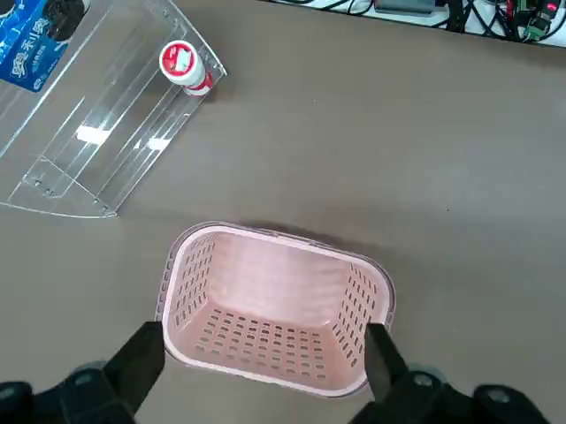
* **the spot at (293, 137) z-depth (inches):** 23.4
* **depth of the spot at (546, 48) (inches):** 22.8
* **the spot at (352, 116) observed depth (inches):** 23.2
